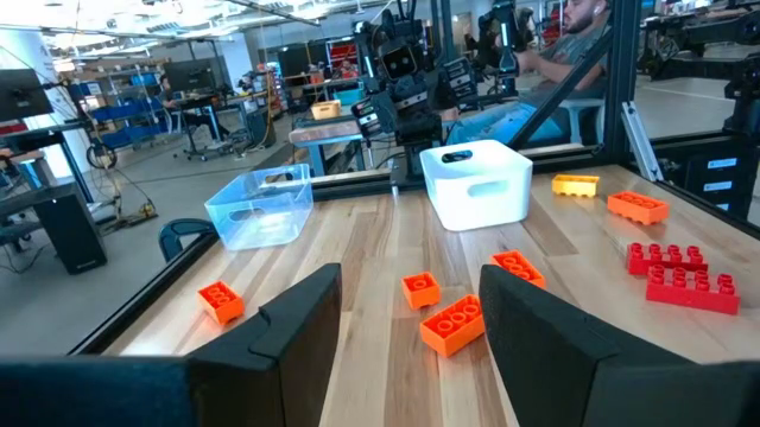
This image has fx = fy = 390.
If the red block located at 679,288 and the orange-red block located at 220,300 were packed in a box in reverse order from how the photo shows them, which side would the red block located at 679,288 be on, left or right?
left
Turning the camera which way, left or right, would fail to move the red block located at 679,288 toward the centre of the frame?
left
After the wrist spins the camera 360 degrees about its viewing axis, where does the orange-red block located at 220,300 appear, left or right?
left
